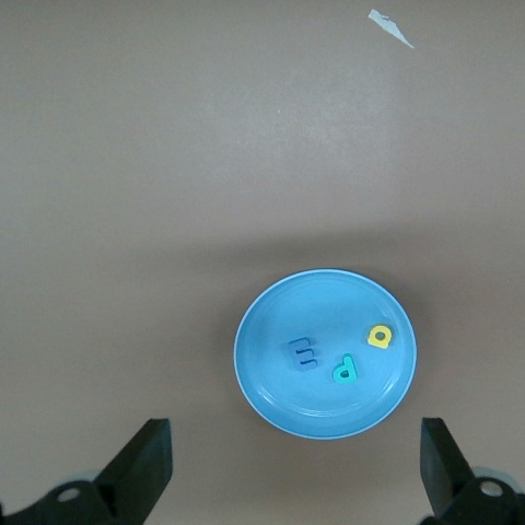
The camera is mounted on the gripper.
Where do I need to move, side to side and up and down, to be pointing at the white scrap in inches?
Right by 2.9 inches; up by 11.0 inches.

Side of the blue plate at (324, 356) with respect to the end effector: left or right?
Right.

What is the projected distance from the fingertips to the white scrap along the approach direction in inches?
11.0 inches.

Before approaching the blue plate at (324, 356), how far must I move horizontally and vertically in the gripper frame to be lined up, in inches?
Right by 0.4 inches; down by 2.6 inches.

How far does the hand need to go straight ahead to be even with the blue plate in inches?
12.3 inches.

